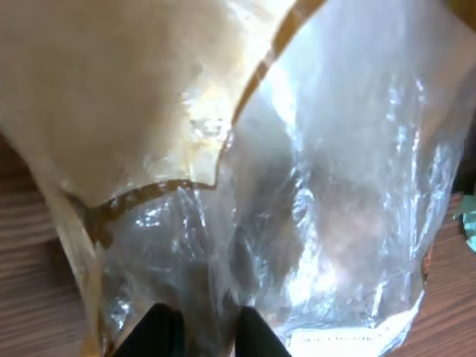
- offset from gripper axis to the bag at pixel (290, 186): right 2.9 centimeters; up 2.4 centimeters
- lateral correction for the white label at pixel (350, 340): right 5.7 centimeters
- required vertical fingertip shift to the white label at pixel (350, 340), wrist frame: down 3.7 centimeters
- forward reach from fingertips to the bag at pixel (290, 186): 3.4 centimeters
